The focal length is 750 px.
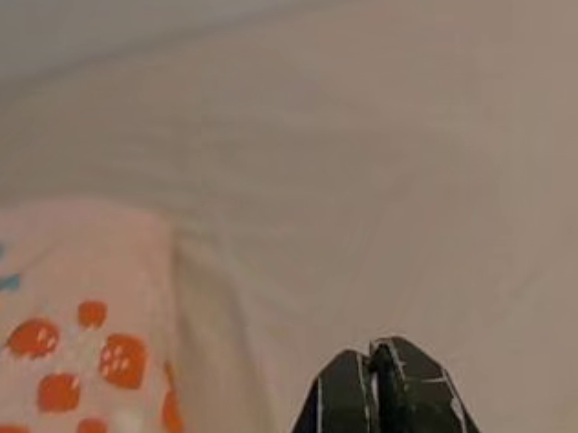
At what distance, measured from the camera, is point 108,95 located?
0.883 metres

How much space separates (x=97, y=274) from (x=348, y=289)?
0.195m

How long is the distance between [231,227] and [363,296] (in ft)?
0.522

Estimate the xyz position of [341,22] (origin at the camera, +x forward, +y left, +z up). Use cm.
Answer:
(89.8, -6.1, 22.1)

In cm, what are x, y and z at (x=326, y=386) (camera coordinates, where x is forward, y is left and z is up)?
(9.1, -0.5, -2.1)

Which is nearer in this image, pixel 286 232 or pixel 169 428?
pixel 169 428

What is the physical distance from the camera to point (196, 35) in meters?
0.935

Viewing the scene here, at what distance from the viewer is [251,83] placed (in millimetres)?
847

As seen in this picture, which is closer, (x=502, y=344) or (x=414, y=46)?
(x=502, y=344)

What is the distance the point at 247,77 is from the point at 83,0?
209 millimetres

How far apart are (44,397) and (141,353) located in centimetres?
7.7

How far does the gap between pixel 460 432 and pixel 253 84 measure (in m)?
0.785

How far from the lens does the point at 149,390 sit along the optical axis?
502mm

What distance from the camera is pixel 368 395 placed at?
0.090m

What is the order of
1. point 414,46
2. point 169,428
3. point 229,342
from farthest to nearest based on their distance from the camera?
1. point 414,46
2. point 229,342
3. point 169,428

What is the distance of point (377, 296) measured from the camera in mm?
599

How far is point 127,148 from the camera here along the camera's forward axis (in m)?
0.814

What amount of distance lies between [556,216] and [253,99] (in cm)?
35.5

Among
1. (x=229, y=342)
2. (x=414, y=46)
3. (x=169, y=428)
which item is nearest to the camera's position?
(x=169, y=428)

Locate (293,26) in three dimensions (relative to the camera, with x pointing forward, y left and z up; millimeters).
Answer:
(912, -6, 220)

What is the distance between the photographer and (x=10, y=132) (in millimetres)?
868

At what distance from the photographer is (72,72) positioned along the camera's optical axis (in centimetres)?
93.4
